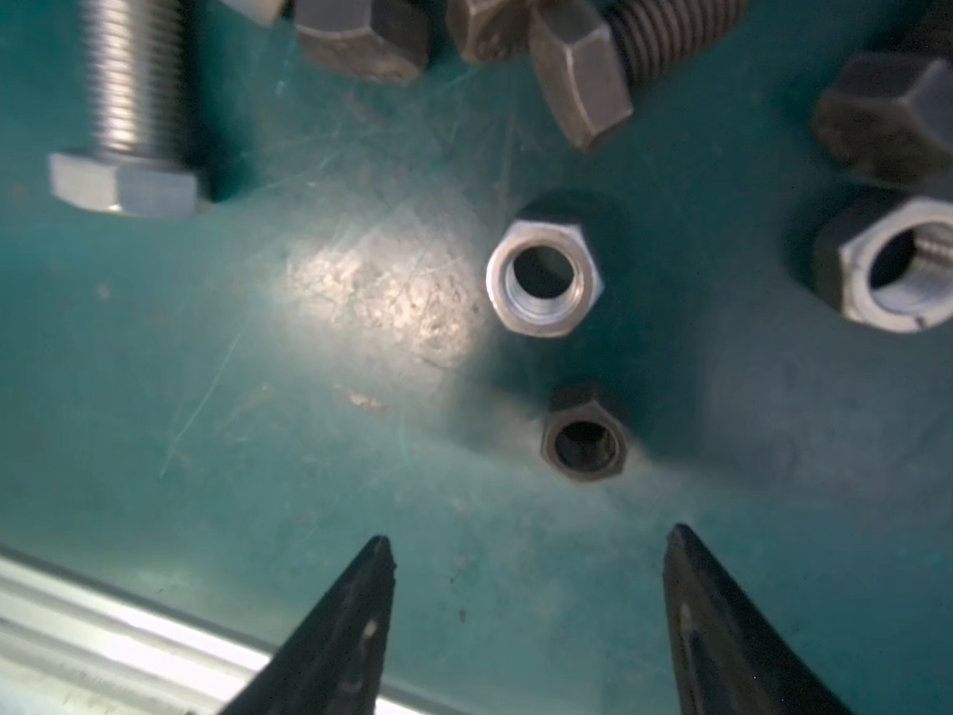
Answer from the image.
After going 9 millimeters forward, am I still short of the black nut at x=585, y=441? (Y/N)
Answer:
Y
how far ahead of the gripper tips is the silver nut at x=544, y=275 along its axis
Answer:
About 31 millimeters along the axis.
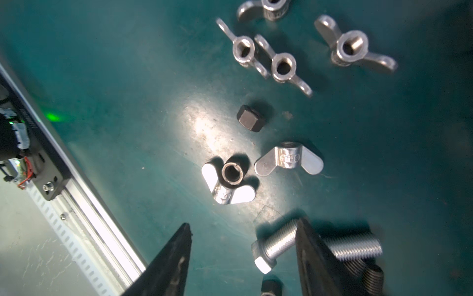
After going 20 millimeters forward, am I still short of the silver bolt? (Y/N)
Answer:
Y
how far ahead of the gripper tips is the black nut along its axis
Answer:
About 60 millimeters along the axis.
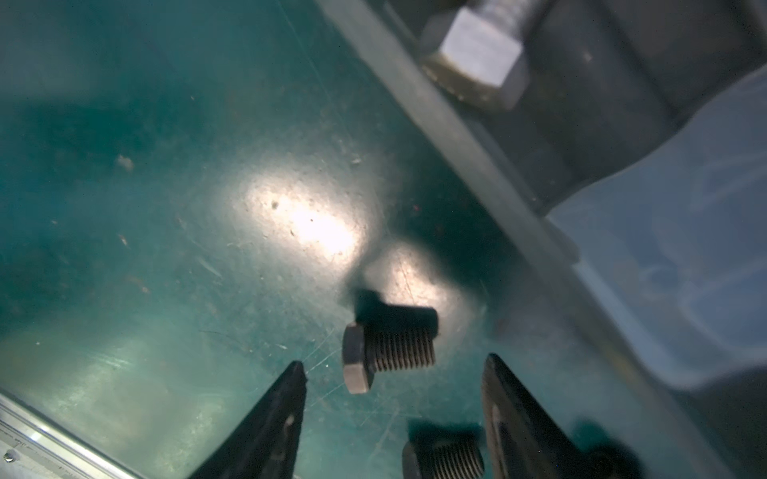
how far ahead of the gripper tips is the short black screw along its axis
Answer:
About 9 millimeters along the axis.
